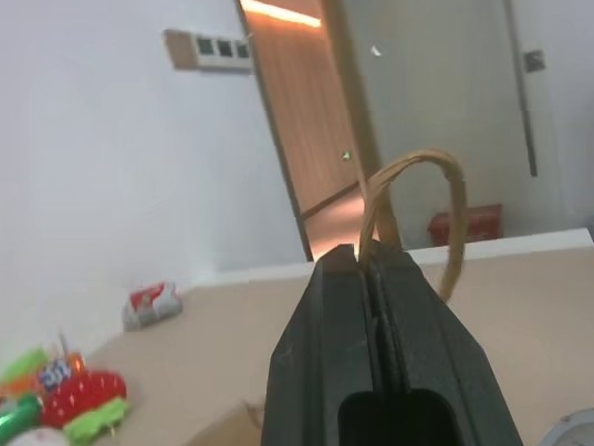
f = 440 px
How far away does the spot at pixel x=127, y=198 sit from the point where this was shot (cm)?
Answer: 86.3 centimeters.
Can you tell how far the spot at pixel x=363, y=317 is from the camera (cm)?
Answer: 6.7 centimeters.
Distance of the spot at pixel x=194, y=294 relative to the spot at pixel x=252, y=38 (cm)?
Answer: 83.7 centimeters.
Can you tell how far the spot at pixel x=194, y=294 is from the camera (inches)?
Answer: 36.0 inches.
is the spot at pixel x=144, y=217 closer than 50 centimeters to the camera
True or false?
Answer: False.
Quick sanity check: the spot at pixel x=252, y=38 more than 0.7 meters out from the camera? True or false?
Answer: True.
